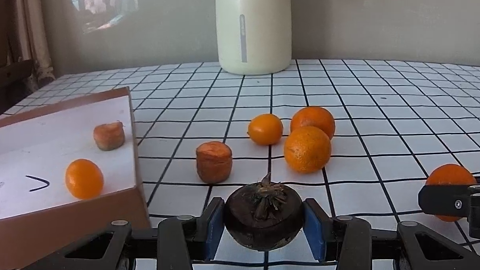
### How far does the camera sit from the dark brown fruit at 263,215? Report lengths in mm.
130 millimetres

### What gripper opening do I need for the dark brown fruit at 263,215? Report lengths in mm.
37 millimetres

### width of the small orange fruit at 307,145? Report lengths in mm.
38 millimetres

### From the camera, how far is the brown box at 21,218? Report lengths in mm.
131 millimetres

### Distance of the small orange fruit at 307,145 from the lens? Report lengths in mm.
230 millimetres

